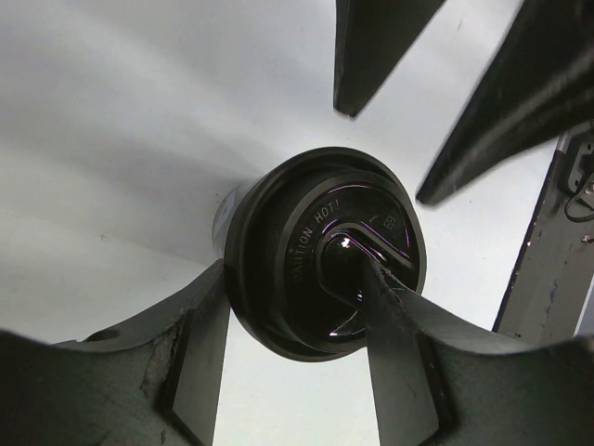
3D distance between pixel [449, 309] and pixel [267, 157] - 0.21 m
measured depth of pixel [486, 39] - 0.30 m
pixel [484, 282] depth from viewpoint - 0.33 m
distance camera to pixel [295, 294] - 0.13 m
